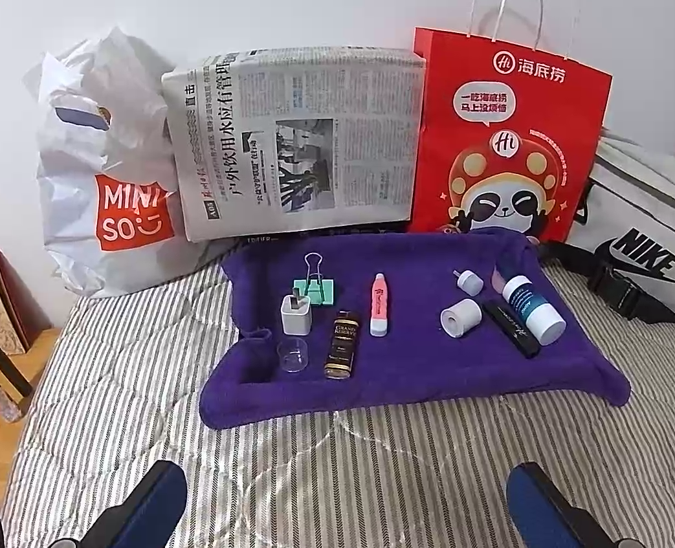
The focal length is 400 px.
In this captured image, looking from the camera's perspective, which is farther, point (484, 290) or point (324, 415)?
point (484, 290)

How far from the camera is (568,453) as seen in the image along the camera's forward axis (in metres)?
0.275

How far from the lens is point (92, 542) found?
59 mm

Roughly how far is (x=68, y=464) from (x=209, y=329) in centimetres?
20.0

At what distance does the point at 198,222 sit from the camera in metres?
0.349

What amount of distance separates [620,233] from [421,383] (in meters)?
0.366

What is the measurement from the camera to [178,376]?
0.348 m

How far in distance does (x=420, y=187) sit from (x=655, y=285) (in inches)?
13.62

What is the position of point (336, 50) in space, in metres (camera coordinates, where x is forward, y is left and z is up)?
(0.406, 0.002, 0.261)

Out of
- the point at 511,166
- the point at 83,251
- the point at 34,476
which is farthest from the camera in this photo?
the point at 511,166

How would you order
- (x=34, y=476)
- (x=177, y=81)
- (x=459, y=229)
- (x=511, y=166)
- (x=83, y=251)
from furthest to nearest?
(x=459, y=229) → (x=511, y=166) → (x=83, y=251) → (x=177, y=81) → (x=34, y=476)

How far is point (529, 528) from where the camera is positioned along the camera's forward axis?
81 millimetres

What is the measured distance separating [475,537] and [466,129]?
1.316 ft

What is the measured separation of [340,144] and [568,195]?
0.973ft

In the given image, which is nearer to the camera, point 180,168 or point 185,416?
point 185,416

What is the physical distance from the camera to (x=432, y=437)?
11.62 inches

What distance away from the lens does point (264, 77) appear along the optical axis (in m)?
0.374

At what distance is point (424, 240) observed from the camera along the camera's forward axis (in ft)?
1.518

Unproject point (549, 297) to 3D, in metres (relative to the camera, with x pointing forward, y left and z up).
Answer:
(0.391, -0.230, -0.017)

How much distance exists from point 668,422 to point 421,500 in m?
0.289

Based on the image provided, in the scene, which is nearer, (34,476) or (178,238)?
(34,476)

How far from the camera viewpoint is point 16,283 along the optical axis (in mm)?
583

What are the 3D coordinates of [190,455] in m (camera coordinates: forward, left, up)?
(0.283, 0.122, -0.143)
